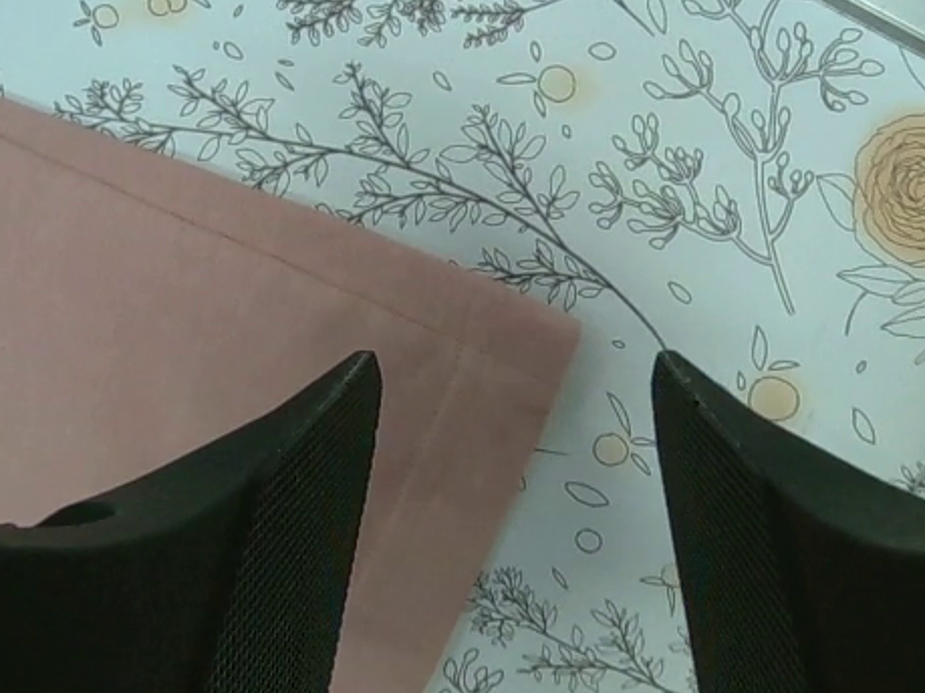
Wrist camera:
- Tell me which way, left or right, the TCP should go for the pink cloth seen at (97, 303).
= left
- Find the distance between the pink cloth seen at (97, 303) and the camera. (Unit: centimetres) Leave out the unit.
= 18.5
